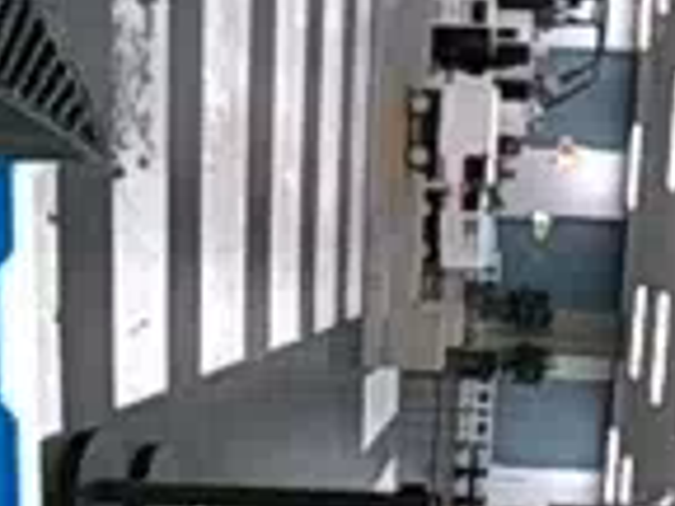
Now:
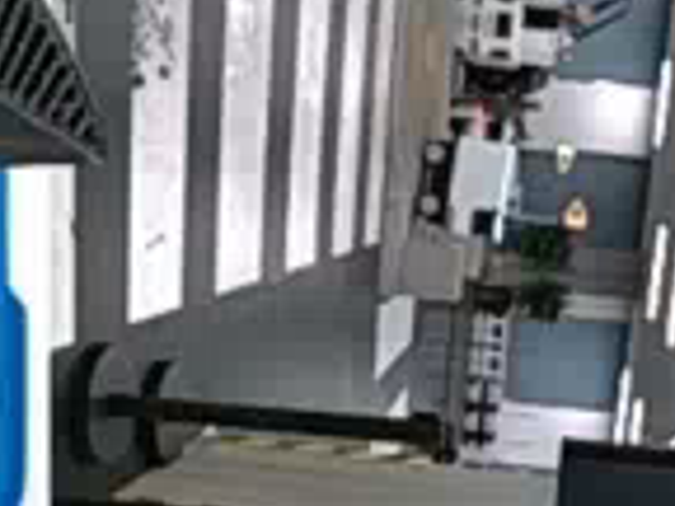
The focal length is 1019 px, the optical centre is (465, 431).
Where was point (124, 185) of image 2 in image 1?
[107, 272]
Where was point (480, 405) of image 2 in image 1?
[469, 470]
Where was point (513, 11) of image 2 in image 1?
[483, 85]
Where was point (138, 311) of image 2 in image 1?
[124, 396]
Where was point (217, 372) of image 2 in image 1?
[205, 452]
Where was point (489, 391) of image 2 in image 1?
[478, 456]
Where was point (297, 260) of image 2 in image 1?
[281, 336]
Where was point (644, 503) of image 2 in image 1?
out of view
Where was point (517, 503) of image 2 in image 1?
out of view
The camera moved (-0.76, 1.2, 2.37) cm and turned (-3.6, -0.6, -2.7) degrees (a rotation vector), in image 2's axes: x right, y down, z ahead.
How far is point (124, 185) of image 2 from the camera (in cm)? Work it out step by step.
Same point in image 1: (107, 272)
Lens distortion: small
With the camera's turn undone = (107, 272) rotated by (3.6, 0.6, 2.7) degrees = (124, 190)
Disparity in y = 190 − 185 = 5 px, too small to triangulate
Estimated depth ≈ 262.5 cm
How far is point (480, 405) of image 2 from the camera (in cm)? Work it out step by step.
Same point in image 1: (469, 470)
Lens distortion: small
With the camera's turn undone = (469, 470) rotated by (3.6, 0.6, 2.7) degrees = (479, 406)
Disparity in x = 479 − 480 = -1 px, too small to triangulate
Estimated depth ≈ 944.5 cm
